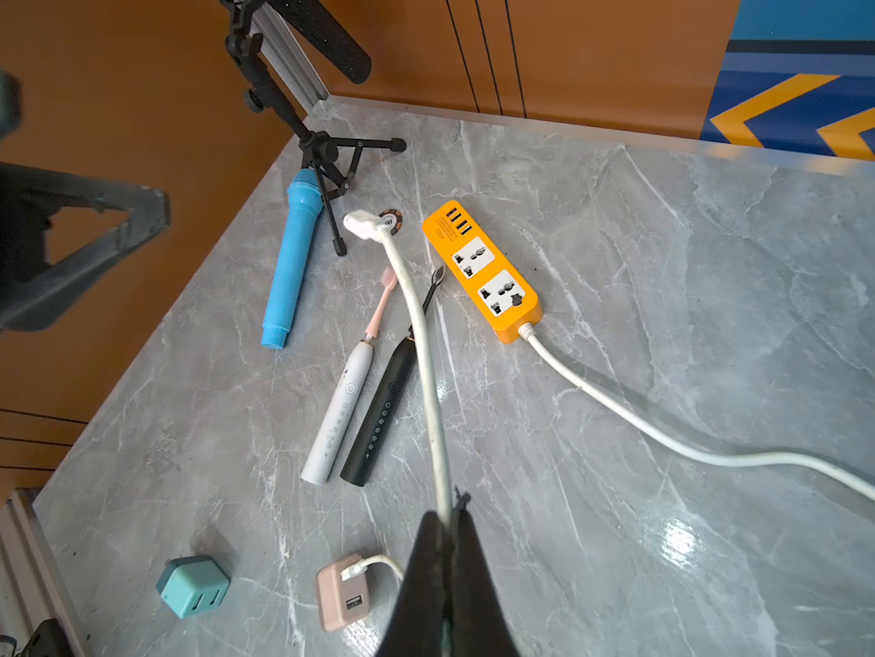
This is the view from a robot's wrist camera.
The horizontal direction the power strip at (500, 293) must move in the image to reach the blue microphone is left.
Looking at the image, the blue microphone is positioned relative to the power strip in this vertical direction: up.
